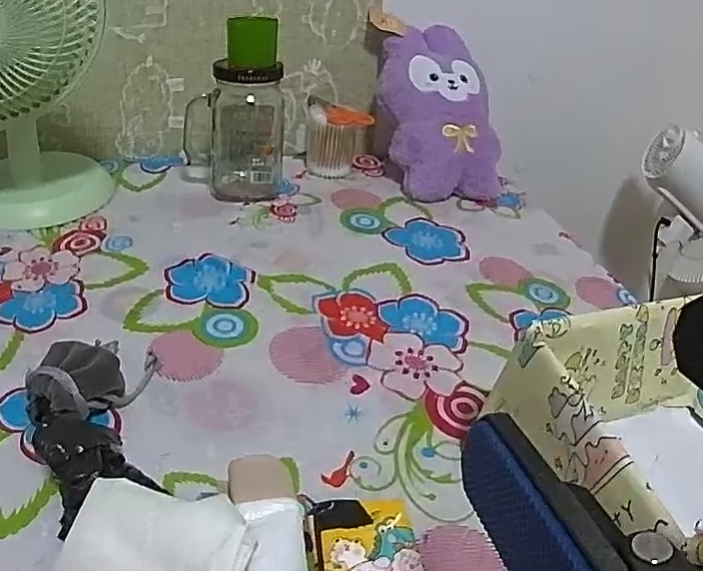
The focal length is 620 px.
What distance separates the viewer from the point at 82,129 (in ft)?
2.21

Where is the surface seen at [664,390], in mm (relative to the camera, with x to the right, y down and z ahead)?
(217, 73, 381)

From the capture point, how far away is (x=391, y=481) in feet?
1.12

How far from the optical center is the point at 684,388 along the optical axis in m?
0.39

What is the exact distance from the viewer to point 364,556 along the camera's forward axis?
10.70 inches

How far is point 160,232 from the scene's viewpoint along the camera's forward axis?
0.56m

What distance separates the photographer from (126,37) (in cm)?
63.5

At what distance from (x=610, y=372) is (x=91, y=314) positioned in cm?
36.5

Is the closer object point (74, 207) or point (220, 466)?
point (220, 466)

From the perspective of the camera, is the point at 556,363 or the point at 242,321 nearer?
the point at 556,363

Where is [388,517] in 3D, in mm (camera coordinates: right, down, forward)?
(21, 113, 288)

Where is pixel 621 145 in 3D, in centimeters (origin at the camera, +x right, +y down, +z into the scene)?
(44.4, -21.0, 91.1)

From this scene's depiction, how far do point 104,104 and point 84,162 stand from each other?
0.09 m

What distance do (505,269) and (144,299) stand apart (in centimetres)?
32.3

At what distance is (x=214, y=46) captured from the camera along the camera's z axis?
672 millimetres

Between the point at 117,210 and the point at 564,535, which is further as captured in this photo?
the point at 117,210

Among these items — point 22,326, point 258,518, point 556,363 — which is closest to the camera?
point 258,518

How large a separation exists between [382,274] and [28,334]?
11.60 inches

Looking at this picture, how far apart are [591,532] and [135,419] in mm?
323

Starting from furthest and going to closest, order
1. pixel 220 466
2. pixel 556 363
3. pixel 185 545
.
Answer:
pixel 220 466 > pixel 556 363 > pixel 185 545

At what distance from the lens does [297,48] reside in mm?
703

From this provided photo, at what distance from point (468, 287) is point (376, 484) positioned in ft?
0.79

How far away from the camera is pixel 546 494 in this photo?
92mm
